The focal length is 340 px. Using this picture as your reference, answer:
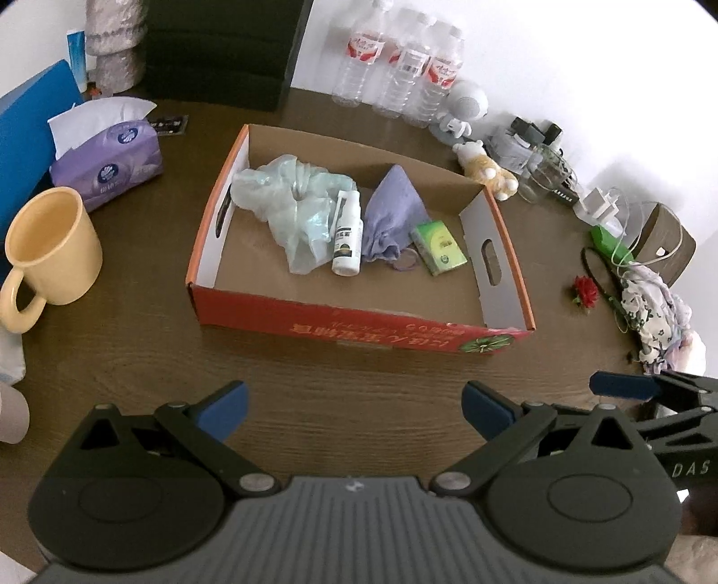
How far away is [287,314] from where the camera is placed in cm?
27.2

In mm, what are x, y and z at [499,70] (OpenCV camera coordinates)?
(286, -465, 511)

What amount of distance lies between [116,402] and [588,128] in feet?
3.263

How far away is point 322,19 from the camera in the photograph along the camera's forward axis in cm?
44.1

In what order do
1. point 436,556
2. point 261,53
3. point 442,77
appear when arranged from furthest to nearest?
point 442,77, point 261,53, point 436,556

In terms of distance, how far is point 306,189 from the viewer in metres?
0.358

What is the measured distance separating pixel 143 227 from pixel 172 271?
0.246 ft

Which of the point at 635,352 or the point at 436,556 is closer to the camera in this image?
the point at 436,556

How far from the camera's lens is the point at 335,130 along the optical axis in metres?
0.512

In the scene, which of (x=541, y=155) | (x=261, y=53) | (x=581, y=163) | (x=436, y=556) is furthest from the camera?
(x=581, y=163)

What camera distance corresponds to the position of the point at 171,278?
304 mm

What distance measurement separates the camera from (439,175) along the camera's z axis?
421 millimetres

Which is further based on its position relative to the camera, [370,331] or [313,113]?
[313,113]

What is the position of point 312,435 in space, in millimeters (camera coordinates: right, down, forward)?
(-39, 117, 278)

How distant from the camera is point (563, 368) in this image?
412 mm

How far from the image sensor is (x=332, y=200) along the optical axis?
0.363 metres

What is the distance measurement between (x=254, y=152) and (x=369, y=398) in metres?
0.320

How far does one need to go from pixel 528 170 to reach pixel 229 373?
2.049 ft

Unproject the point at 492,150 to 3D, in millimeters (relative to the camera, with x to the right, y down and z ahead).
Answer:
(298, -334, 644)

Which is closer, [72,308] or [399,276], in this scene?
[72,308]

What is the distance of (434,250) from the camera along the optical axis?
39.8cm

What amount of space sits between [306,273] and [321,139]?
0.560 ft

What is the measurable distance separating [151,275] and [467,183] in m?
0.413
